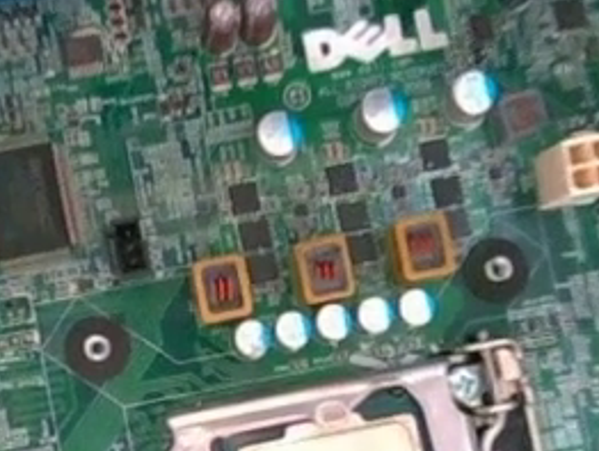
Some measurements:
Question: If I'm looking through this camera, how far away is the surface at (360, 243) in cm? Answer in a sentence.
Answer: The camera is 17.1cm from the surface at (360, 243).

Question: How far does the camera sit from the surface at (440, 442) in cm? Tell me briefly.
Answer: Looks like 16.3cm.

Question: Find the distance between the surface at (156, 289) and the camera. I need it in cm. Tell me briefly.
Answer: 16.5cm or so.

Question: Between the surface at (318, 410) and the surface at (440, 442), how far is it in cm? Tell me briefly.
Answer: About 2.2cm.

